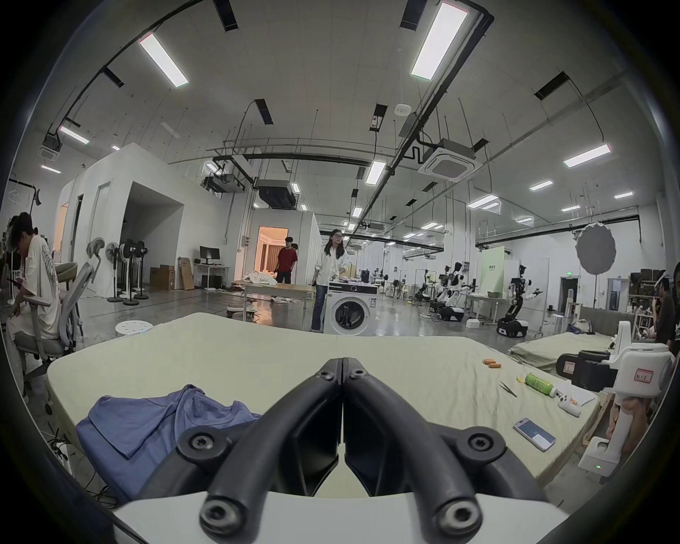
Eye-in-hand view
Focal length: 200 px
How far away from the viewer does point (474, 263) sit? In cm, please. 668.5 cm.
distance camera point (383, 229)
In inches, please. Somewhere near 342.9 in.
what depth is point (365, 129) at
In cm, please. Roughly 509.5 cm from the viewpoint.
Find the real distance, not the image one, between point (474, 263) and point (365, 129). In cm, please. Around 616.9 cm, point to point.
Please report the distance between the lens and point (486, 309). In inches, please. 200.3 in or so.
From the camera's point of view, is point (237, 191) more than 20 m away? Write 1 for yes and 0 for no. 0
